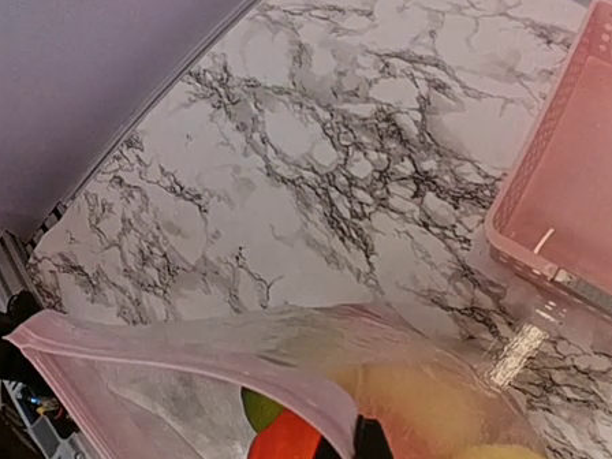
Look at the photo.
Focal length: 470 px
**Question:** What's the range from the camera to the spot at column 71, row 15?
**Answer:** 505 mm

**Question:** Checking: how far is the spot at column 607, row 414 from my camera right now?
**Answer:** 318 mm

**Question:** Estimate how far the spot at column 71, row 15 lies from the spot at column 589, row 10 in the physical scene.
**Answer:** 594 mm

